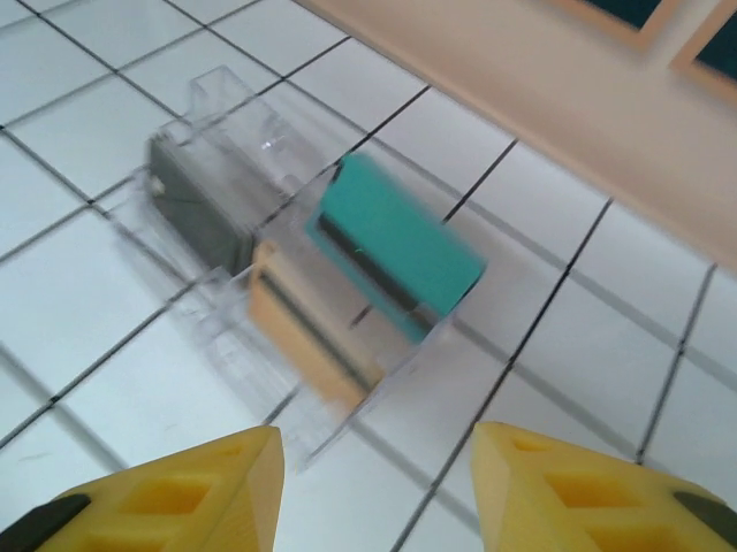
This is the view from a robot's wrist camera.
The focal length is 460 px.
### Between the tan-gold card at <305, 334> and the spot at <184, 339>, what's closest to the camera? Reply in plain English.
Measured from the camera, the closer of the tan-gold card at <305, 334> and the spot at <184, 339> is the tan-gold card at <305, 334>.

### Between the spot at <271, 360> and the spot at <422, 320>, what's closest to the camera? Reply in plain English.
Measured from the camera, the closer of the spot at <271, 360> and the spot at <422, 320> is the spot at <422, 320>.

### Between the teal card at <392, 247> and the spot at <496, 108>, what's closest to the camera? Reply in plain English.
Measured from the camera, the closer of the teal card at <392, 247> and the spot at <496, 108> is the teal card at <392, 247>.

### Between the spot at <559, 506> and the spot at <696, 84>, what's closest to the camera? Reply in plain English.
Measured from the camera, the closer of the spot at <559, 506> and the spot at <696, 84> is the spot at <559, 506>.

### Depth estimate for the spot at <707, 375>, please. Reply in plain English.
From the lens, the spot at <707, 375> is about 331 mm away.

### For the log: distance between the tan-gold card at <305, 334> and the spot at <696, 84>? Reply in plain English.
The real-world distance between the tan-gold card at <305, 334> and the spot at <696, 84> is approximately 337 mm.

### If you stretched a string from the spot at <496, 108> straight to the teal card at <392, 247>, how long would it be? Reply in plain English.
The estimated distance from the teal card at <392, 247> to the spot at <496, 108> is 278 mm.

